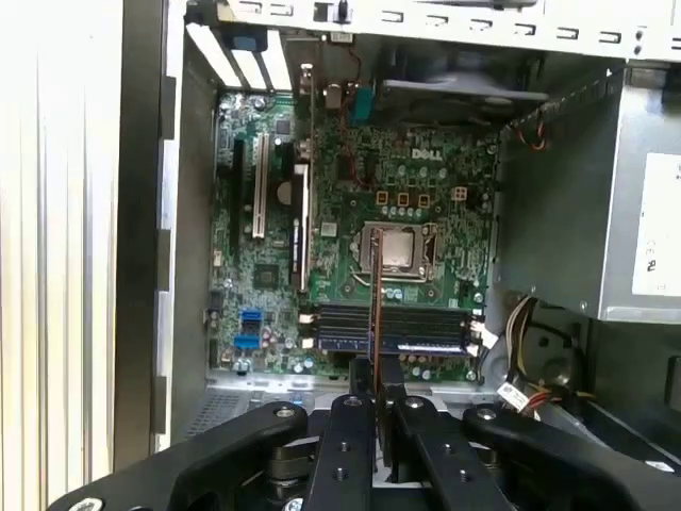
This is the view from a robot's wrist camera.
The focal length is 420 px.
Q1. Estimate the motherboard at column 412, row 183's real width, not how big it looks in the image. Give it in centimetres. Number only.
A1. 24.5

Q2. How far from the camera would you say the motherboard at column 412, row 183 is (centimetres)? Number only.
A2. 36.9

